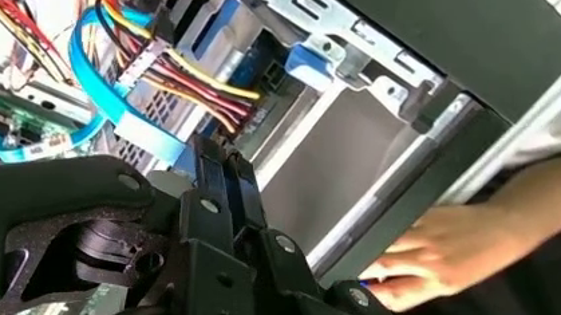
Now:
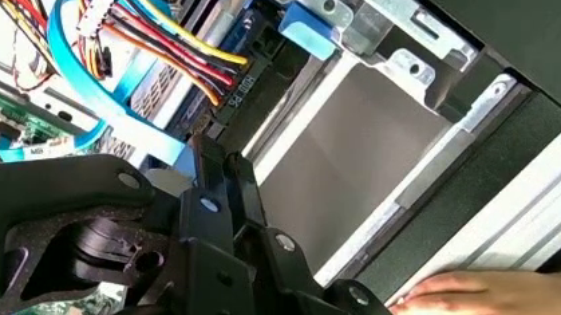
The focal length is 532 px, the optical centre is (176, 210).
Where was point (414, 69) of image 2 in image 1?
[391, 90]
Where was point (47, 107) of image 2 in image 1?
[30, 98]
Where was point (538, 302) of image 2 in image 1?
[465, 233]
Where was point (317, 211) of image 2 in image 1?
[296, 189]
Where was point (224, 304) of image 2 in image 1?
on the gripper
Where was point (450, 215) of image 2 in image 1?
[417, 203]
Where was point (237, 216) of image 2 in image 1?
on the gripper
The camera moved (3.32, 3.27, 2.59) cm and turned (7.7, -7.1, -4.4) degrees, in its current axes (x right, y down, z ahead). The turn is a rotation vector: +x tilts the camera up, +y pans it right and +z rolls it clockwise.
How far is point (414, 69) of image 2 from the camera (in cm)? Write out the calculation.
In image 1: (391, 90)
Lens distortion: small
With the camera's turn undone = (391, 90) rotated by (-7.7, 7.1, 4.4) degrees = (473, 178)
Shift in y = 178 - 69 = 109 px
Pixels from centre = 178 - 210 = -32 px
Depth = (focal length * move down - pixels from centre * move ahead) / shift = (532 * 3.27 - (-32) * 2.59) / 109 = (1739.64 - (-82.88)) / 109 = 1822.52 / 109 = 16.7 cm
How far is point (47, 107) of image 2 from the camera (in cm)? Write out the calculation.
In image 1: (30, 98)
Lens distortion: small
With the camera's turn undone = (30, 98) rotated by (-7.7, 7.1, 4.4) degrees = (107, 165)
Shift in x = 107 - 47 = 60 px
Pixels from centre = 107 - 176 = -69 px
Depth = (focal length * move right - pixels from centre * move ahead) / shift = (532 * 3.32 - (-69) * 2.59) / 60 = (1766.24 - (-178.71)) / 60 = 1944.95 / 60 = 32.4 cm
